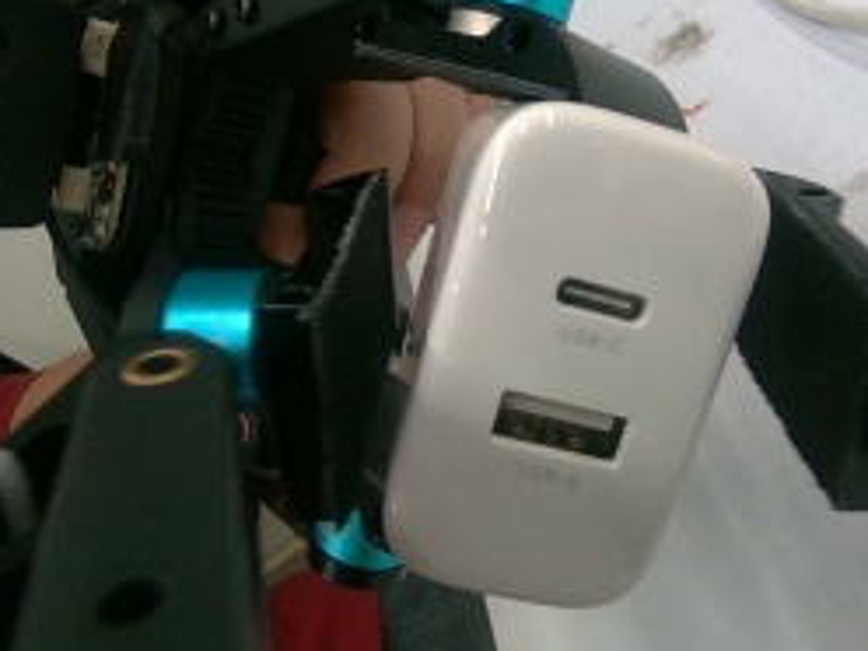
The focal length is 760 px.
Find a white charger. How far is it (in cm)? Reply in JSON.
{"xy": [600, 239], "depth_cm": 8.6}
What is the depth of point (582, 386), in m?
0.089
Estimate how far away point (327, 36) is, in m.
0.121
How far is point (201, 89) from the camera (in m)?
0.142
